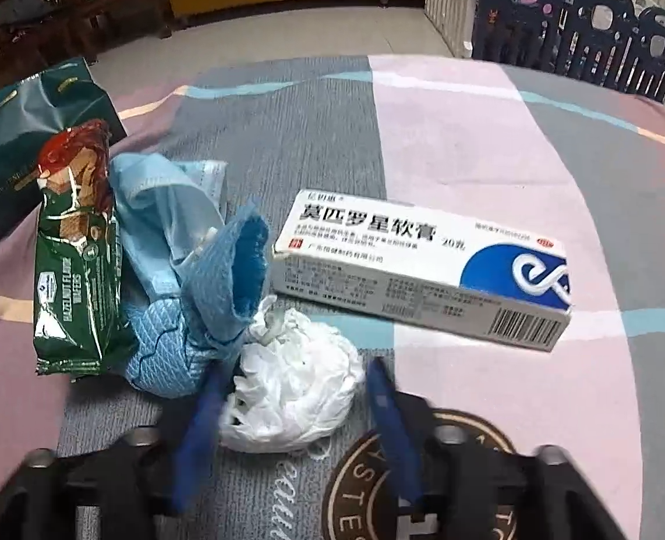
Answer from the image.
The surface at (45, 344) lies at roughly 10.7 centimeters from the camera.
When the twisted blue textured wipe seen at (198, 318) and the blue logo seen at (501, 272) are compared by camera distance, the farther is the blue logo.
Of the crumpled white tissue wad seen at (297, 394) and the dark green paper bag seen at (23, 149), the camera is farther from the dark green paper bag.
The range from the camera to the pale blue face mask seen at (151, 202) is 13.9 centimeters.
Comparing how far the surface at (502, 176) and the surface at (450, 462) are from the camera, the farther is the surface at (502, 176).
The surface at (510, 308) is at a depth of 13.6 centimeters.
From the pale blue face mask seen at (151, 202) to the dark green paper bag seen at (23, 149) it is 15.1 centimeters.
